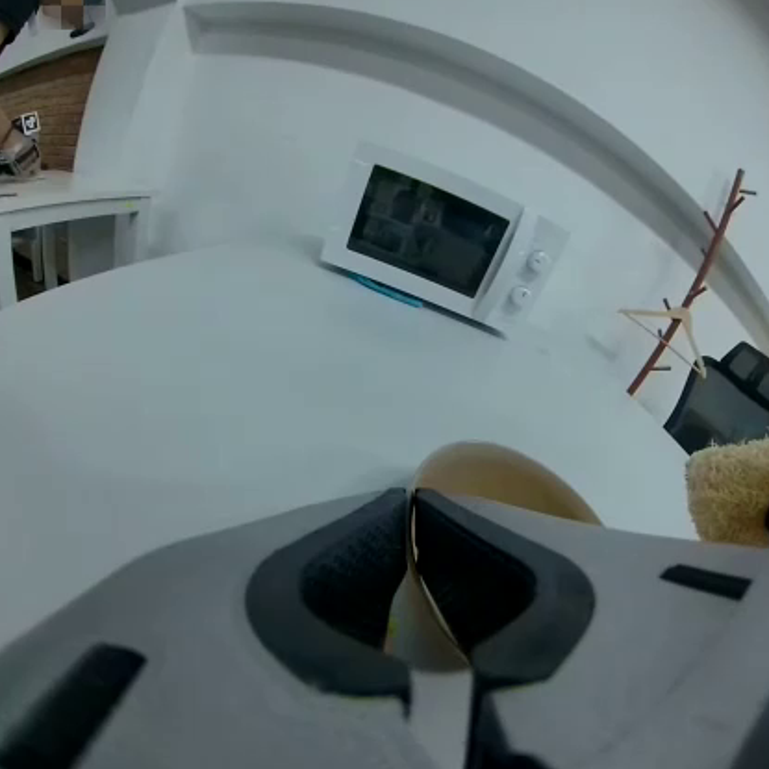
What would you say the width of the microwave is? No need to be exact.
Answer:
Around 9 inches.
How far from the camera would you say the microwave is? No need to be exact.
Answer:
Around 19 inches.
